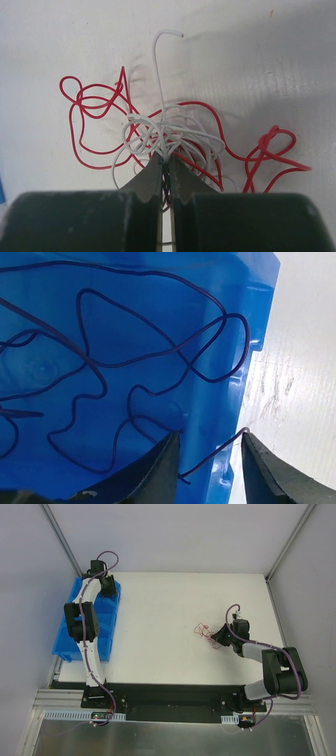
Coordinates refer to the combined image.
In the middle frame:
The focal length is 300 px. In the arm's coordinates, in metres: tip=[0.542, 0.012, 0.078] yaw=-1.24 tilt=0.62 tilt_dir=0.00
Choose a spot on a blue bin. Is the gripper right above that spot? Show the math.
Blue bin: at (260, 271)
Where the gripper would land: (189, 406)
Error right in the image ≈ 0.016 m
Error up in the image ≈ 0.075 m
Image right, in the arm's axes = (cos(yaw), sin(yaw)) = (cos(-1.24), sin(-1.24)) = (0.325, -0.946)
Image up, in the arm's axes = (-sin(yaw), cos(yaw)) = (0.946, 0.325)
Move = error right × image right + error up × image up = 0.016 × (0.325, -0.946) + 0.075 × (0.946, 0.325) = (0.076, 0.009) m
New position = tip + move = (0.542, 0.012) + (0.076, 0.009) = (0.618, 0.021) m
Length of the move = √(0.076² + 0.009²) = 0.077 m
Lined up (within 0.02 m)? 0.077 ≥ 0.02, so no
